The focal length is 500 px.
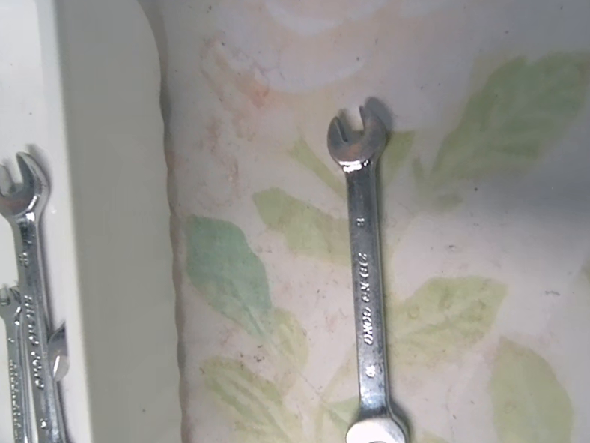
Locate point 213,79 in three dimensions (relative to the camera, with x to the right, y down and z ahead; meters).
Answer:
(-0.030, -0.049, 0.199)

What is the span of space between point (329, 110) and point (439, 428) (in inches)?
4.48

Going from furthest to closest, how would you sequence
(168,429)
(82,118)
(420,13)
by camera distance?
(168,429), (420,13), (82,118)

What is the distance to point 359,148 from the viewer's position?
178 millimetres

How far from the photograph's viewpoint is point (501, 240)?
0.165 m

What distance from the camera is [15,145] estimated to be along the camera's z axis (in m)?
0.235

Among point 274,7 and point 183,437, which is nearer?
point 274,7

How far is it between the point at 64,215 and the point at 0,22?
13.5 centimetres

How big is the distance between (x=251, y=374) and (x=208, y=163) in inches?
3.14

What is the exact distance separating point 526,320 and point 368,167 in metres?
0.072

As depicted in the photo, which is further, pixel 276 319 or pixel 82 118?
pixel 276 319

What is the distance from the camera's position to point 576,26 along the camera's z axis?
0.154 m

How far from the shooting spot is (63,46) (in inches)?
5.59

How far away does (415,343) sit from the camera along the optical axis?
0.579ft

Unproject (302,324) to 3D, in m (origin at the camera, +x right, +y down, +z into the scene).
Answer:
(0.004, 0.038, 0.192)

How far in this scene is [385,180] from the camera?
0.178 metres

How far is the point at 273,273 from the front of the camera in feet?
0.639

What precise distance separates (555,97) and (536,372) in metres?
0.084

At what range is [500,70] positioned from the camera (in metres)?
0.163

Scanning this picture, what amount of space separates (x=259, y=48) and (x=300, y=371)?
114mm

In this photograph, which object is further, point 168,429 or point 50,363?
point 50,363

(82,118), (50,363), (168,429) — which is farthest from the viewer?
(50,363)

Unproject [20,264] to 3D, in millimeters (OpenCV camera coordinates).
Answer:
(-123, 19, 235)
